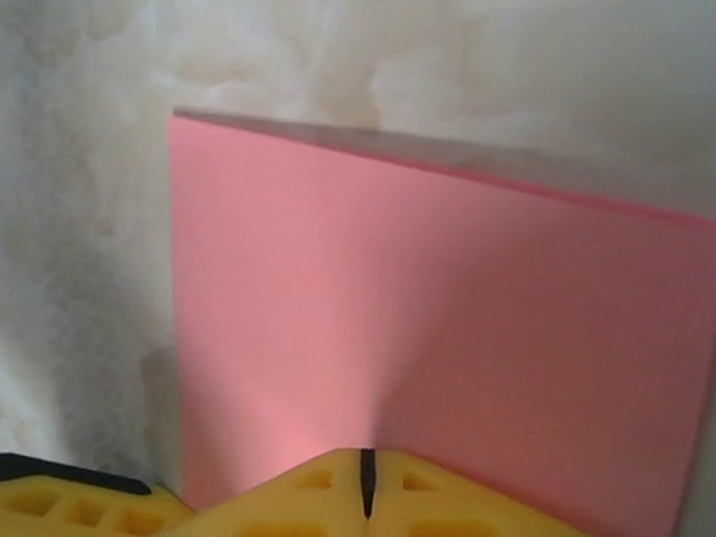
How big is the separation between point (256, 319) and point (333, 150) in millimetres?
38

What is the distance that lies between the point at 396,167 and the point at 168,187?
60 mm

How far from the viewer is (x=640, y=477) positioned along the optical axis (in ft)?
0.22

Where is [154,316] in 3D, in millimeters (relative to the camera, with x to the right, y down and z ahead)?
(-46, 11, 138)

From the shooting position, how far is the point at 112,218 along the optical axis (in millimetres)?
144

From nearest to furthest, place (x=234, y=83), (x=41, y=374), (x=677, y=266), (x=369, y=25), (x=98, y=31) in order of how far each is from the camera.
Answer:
1. (x=677, y=266)
2. (x=369, y=25)
3. (x=234, y=83)
4. (x=98, y=31)
5. (x=41, y=374)

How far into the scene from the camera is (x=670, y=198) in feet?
0.20

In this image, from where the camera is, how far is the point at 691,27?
55mm

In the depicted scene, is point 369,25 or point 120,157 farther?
point 120,157

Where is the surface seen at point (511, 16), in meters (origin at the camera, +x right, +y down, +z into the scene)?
(0.017, -0.028, 0.067)

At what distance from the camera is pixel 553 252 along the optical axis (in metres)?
0.07

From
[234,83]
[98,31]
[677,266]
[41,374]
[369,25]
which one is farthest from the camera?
[41,374]

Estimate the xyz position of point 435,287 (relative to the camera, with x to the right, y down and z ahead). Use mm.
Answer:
(10, 2, 82)

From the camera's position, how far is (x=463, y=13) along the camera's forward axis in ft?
0.23

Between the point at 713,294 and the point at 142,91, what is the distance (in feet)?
0.36

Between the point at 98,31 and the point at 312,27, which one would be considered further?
the point at 98,31

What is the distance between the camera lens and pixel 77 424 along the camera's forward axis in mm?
186

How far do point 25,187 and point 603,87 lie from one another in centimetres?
16.9

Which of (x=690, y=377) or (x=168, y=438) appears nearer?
(x=690, y=377)

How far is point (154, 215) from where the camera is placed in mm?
130

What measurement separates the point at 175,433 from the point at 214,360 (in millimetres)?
30

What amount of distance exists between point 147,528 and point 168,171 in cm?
8.1

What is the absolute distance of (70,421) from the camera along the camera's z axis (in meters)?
0.19
